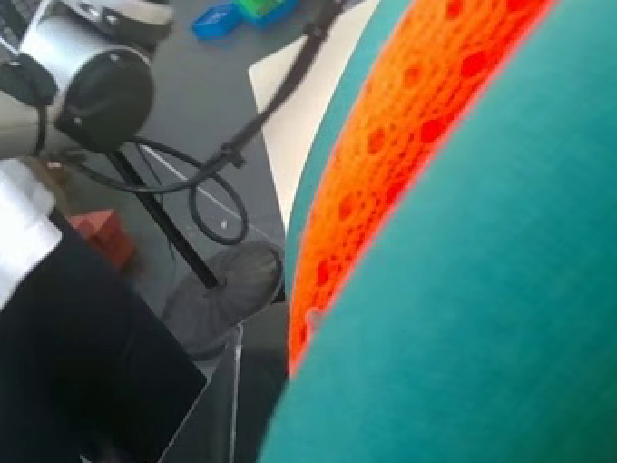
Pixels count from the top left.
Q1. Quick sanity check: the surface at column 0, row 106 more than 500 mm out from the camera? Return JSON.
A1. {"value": false}

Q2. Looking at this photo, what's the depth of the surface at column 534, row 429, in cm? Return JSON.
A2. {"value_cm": 4.8}

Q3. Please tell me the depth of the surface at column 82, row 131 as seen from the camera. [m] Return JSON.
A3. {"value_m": 0.416}

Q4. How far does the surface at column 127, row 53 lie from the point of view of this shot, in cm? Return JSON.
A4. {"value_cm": 40.9}

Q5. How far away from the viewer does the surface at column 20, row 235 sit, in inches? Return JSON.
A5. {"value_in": 23.2}

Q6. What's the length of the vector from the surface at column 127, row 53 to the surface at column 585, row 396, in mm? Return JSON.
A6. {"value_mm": 396}

